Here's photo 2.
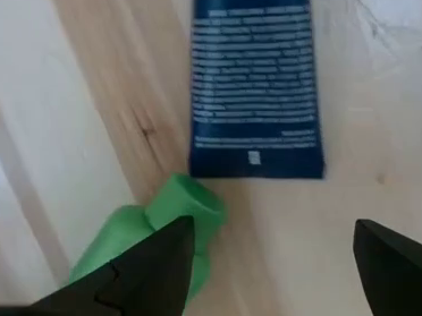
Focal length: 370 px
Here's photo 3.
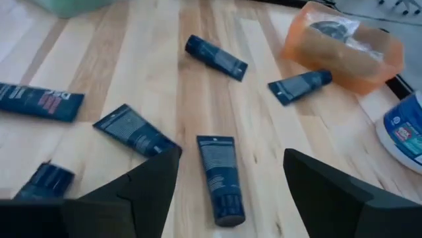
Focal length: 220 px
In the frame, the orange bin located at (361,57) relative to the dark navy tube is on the right.
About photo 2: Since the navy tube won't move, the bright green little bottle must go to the right in the image to meet it.
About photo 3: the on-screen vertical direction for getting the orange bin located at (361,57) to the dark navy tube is down
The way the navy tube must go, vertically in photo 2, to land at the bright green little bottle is down.
